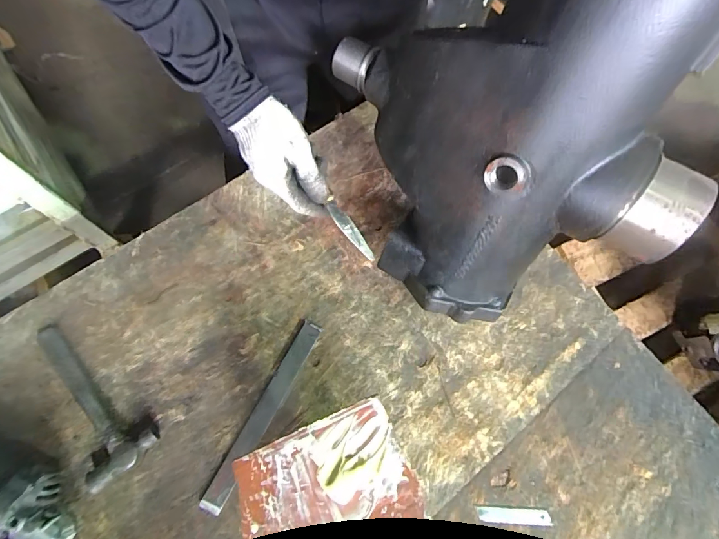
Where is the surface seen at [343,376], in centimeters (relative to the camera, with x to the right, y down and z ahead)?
(-2.3, 15.5, 56.9)

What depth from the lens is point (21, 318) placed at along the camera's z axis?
1.874 ft

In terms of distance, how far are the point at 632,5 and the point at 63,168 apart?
3.747 ft

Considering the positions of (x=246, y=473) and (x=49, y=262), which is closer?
(x=246, y=473)

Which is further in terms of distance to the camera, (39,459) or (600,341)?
(600,341)

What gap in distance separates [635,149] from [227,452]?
588 millimetres

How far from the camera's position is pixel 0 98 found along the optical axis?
823 millimetres

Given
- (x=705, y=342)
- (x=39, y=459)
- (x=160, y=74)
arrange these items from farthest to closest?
1. (x=160, y=74)
2. (x=705, y=342)
3. (x=39, y=459)

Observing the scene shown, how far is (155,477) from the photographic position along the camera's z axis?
20.62 inches

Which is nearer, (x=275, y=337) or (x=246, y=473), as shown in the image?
(x=246, y=473)

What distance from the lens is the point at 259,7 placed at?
477 millimetres

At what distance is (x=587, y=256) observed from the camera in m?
1.066

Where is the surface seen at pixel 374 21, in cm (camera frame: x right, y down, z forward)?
(2.1, -35.1, 55.5)

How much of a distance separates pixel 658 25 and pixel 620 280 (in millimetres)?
975

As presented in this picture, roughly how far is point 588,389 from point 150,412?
2.060ft

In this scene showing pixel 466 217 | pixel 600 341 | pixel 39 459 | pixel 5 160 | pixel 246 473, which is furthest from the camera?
pixel 5 160

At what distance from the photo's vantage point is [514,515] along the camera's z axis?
51.9 cm

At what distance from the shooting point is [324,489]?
370 millimetres

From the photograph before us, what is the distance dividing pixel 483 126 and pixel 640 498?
1.781 ft

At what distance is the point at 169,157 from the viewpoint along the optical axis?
1.191 m

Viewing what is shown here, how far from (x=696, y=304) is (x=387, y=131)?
40.28 inches

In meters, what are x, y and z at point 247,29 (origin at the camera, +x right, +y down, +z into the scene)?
(-0.137, -0.295, 0.484)

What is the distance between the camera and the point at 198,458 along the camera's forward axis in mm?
529
